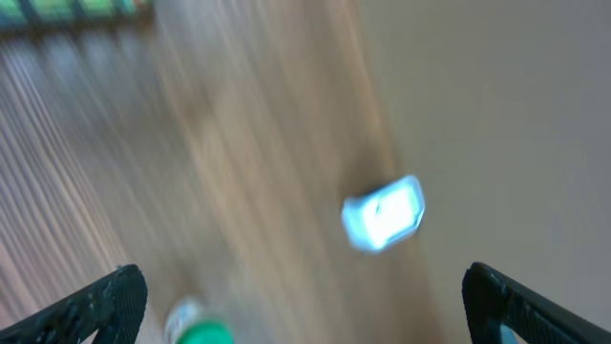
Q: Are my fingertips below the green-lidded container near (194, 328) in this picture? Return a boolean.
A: False
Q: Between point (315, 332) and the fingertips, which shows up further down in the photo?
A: Point (315, 332)
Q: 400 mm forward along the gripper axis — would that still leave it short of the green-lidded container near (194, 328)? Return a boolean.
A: False
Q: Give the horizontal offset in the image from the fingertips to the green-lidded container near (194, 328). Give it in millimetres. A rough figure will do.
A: left 133
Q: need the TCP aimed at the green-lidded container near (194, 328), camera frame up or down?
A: down
